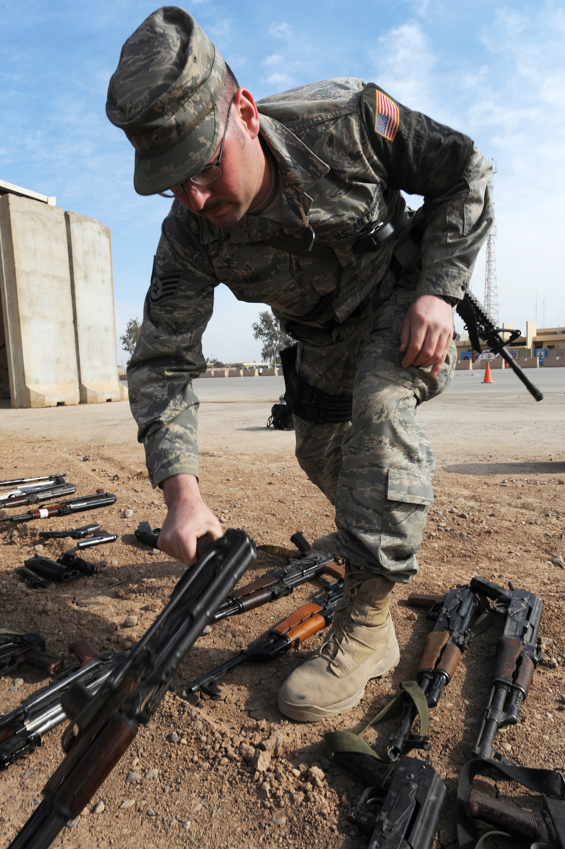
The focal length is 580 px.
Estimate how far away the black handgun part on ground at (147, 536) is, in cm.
329.5
